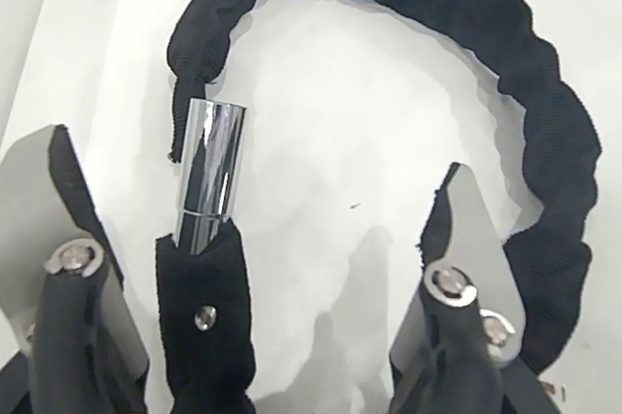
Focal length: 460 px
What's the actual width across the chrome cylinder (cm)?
1.6 centimetres.

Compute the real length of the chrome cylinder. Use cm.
4.5 centimetres.

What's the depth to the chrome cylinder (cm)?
13.3 centimetres.

